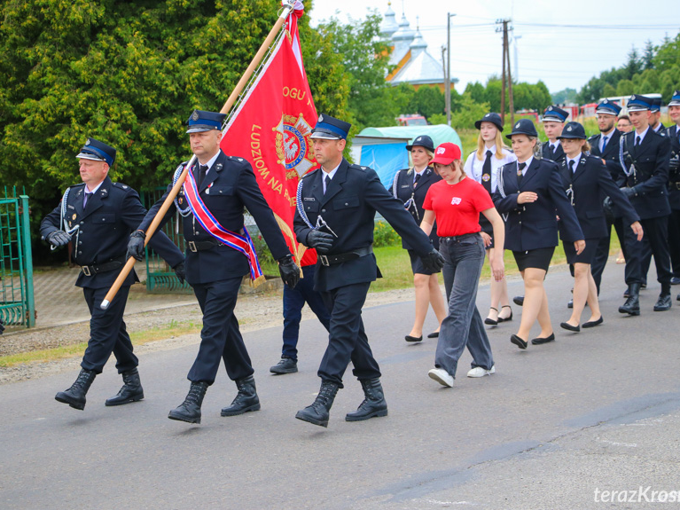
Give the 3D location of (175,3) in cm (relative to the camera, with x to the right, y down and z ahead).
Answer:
(-289, -444, 1470)

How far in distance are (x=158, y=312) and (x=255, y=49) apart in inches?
210

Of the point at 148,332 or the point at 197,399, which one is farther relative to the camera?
the point at 148,332

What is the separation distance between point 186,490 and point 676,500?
257 centimetres

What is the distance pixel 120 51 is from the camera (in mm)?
14223

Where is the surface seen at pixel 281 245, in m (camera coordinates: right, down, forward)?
(-0.41, -0.07, 5.83)

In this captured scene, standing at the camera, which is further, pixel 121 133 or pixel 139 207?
pixel 121 133

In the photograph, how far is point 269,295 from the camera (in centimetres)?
1368

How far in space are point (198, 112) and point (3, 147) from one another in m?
10.1

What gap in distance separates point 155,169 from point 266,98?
823 cm

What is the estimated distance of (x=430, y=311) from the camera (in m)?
10.7

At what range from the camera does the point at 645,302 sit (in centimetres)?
1053

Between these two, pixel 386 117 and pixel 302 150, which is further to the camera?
pixel 386 117

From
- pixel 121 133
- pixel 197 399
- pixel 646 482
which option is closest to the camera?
pixel 646 482

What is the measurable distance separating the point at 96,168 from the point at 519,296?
646 centimetres

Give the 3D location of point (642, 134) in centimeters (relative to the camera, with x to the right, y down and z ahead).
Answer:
(368, -147, 1011)

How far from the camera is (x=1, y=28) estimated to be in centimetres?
1423

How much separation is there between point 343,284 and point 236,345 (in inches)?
40.6

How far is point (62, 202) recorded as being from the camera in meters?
6.74

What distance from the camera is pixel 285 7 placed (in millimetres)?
7471

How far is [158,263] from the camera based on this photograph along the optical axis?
15909mm

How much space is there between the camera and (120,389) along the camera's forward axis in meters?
7.13

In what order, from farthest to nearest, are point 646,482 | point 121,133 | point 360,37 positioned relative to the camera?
point 360,37
point 121,133
point 646,482
